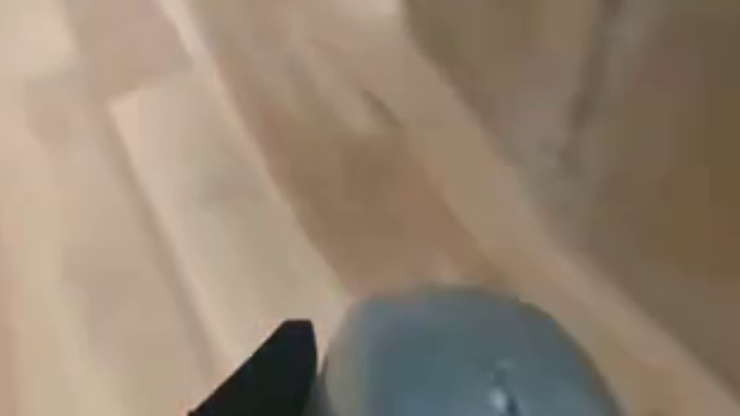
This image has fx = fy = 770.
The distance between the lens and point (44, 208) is 12.3 in.
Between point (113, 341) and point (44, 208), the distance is 2.9 in.
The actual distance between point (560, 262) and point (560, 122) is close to 2.2 in.
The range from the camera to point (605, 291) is 10.9 in.
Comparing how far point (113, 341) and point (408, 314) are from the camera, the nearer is point (408, 314).
